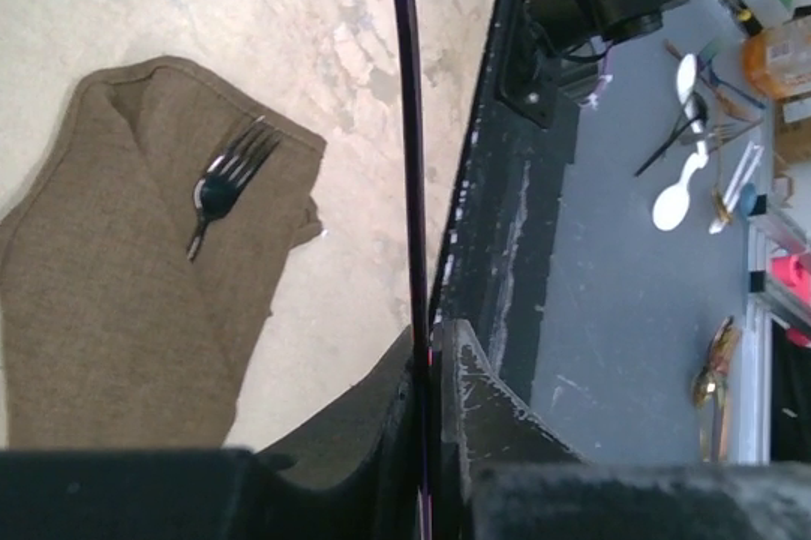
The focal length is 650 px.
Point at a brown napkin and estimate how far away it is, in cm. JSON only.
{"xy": [134, 324], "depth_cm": 29.4}
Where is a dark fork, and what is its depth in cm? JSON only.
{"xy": [236, 167], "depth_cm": 34.8}
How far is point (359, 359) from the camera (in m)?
0.42
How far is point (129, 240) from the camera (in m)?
0.30
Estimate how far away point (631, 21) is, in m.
0.52
